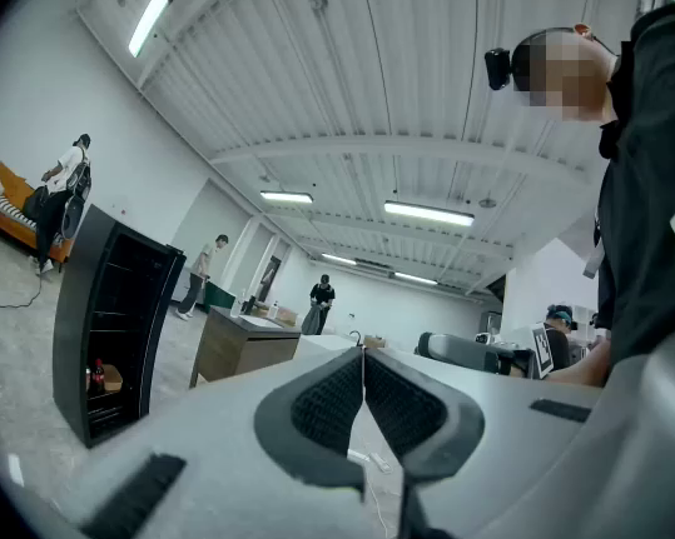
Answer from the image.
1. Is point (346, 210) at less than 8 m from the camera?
Yes.
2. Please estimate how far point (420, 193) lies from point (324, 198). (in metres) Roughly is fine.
1.8 m.
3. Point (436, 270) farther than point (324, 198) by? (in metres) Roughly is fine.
1.0 m.
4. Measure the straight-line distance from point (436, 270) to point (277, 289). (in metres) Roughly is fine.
4.4 m.
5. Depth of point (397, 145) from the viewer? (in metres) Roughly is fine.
1.6 m.
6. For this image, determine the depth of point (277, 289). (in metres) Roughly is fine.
5.5 m.
